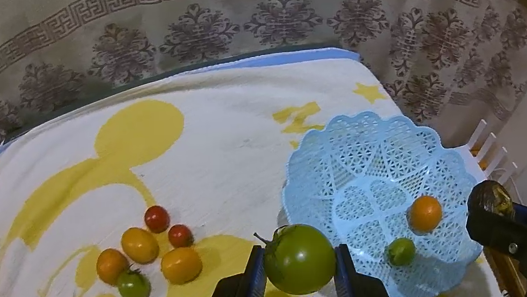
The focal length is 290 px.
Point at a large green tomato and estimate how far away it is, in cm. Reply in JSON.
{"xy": [300, 269], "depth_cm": 10.9}
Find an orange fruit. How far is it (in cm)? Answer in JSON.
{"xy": [425, 214], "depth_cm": 28.4}
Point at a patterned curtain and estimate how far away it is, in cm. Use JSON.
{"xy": [256, 24], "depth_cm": 47.6}
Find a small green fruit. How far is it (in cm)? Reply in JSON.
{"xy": [400, 251], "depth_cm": 26.6}
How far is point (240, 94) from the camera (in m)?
0.412
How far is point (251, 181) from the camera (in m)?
0.334
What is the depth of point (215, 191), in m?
0.327
